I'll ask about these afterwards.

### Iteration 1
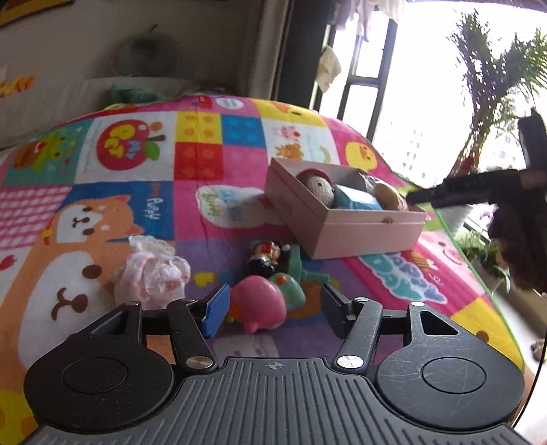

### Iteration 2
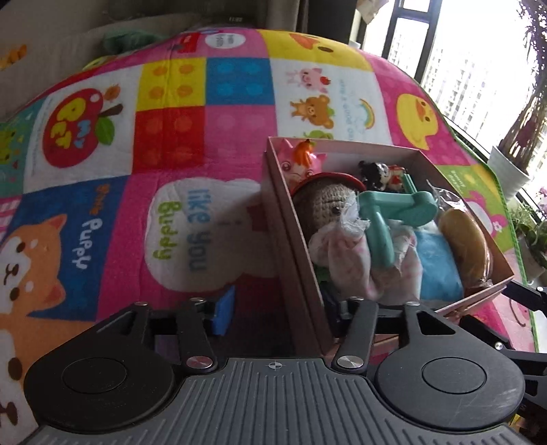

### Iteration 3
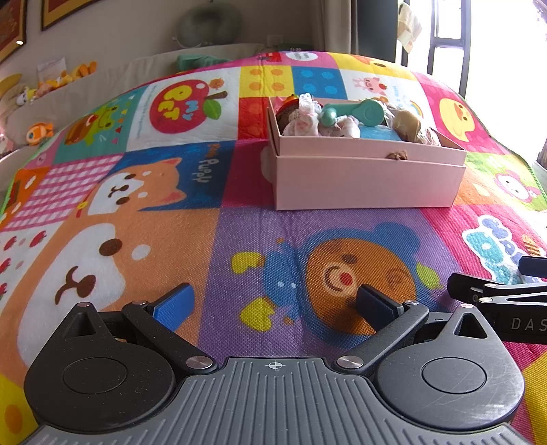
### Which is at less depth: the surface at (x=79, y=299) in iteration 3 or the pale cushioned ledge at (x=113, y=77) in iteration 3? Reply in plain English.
The nearer to the camera, of the surface at (x=79, y=299) in iteration 3 and the pale cushioned ledge at (x=113, y=77) in iteration 3, is the surface at (x=79, y=299) in iteration 3.

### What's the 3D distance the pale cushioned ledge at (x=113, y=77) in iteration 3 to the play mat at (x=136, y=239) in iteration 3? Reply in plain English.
From the pale cushioned ledge at (x=113, y=77) in iteration 3 to the play mat at (x=136, y=239) in iteration 3 it is 47.9 inches.

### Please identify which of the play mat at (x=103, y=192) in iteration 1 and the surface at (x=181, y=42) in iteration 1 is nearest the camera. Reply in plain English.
When the play mat at (x=103, y=192) in iteration 1 and the surface at (x=181, y=42) in iteration 1 are compared by distance to the camera, the closer is the play mat at (x=103, y=192) in iteration 1.

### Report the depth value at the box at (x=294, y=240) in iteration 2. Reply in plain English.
Looking through the camera, the box at (x=294, y=240) in iteration 2 is about 6.4 inches away.

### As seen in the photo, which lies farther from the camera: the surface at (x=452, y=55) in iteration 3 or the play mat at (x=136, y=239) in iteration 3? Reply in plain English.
Between the surface at (x=452, y=55) in iteration 3 and the play mat at (x=136, y=239) in iteration 3, the greater distance from the camera belongs to the surface at (x=452, y=55) in iteration 3.

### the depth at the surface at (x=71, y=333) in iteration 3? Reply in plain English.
From where the picture was taken, the surface at (x=71, y=333) in iteration 3 is about 2.4 inches away.

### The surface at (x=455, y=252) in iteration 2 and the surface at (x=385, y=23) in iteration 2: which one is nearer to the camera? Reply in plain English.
Of the two, the surface at (x=455, y=252) in iteration 2 and the surface at (x=385, y=23) in iteration 2, the one nearest the camera is the surface at (x=455, y=252) in iteration 2.

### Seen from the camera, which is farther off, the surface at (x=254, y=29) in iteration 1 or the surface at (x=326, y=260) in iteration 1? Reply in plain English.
Between the surface at (x=254, y=29) in iteration 1 and the surface at (x=326, y=260) in iteration 1, the greater distance from the camera belongs to the surface at (x=254, y=29) in iteration 1.

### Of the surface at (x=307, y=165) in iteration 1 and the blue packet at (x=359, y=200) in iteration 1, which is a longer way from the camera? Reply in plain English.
Ranking the surface at (x=307, y=165) in iteration 1 and the blue packet at (x=359, y=200) in iteration 1 by depth, the farther comes out as the surface at (x=307, y=165) in iteration 1.

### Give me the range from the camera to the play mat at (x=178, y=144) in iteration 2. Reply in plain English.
The estimated depth of the play mat at (x=178, y=144) in iteration 2 from the camera is 11.8 inches.

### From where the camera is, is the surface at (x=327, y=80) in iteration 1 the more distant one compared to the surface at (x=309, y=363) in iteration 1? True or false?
true

